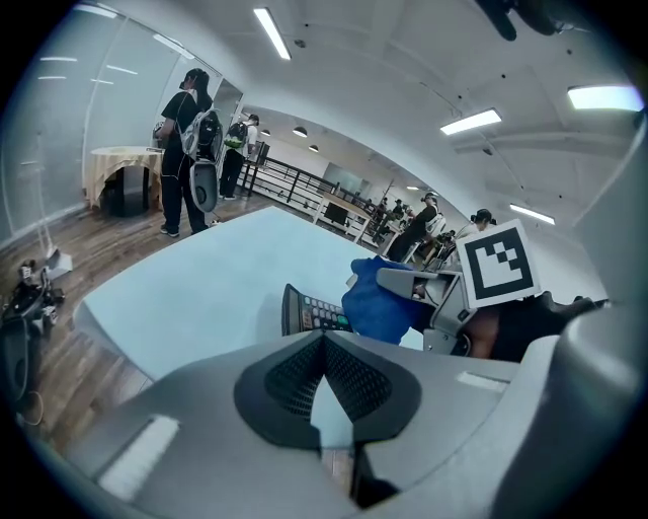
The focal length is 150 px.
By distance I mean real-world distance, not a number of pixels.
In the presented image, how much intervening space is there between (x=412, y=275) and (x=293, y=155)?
6917mm

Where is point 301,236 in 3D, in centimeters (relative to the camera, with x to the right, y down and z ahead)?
(-8.6, -7.8, 59.1)

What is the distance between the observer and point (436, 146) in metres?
2.75

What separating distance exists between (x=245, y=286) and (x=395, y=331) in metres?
0.26

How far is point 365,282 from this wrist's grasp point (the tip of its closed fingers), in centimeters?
14.7

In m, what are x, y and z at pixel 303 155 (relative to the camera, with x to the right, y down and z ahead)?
(-0.805, -4.093, 5.506)

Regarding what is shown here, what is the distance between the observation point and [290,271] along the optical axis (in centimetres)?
37.5

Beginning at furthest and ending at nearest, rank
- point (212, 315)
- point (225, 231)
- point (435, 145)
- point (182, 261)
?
point (435, 145) > point (225, 231) > point (182, 261) > point (212, 315)

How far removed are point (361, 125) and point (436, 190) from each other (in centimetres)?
248.1

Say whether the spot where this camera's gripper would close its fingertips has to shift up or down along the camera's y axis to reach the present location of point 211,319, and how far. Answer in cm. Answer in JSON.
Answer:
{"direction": "down", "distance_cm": 3.8}

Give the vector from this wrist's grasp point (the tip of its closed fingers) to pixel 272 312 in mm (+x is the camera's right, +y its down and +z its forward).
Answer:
(-95, 44, 139)

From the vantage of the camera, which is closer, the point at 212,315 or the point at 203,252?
the point at 212,315

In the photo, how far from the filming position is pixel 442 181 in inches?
123.72

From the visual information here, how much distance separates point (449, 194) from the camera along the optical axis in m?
3.25

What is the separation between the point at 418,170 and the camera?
313.3 centimetres

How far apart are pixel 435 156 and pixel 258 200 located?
175.22 inches

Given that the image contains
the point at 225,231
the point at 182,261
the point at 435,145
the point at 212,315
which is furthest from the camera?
the point at 435,145

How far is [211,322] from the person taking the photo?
0.18m

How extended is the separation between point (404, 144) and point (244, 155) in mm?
3482

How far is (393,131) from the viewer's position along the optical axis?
2.78 m

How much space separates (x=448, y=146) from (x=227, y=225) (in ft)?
16.02

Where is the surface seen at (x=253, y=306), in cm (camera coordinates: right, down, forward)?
(-11.8, 8.5, 24.0)

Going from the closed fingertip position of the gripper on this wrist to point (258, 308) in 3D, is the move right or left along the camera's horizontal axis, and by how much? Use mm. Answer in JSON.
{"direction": "left", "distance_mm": 118}

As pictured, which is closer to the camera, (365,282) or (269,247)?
(365,282)

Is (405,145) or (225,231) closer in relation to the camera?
(225,231)

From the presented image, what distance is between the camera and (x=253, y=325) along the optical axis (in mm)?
210

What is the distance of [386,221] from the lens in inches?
152.76
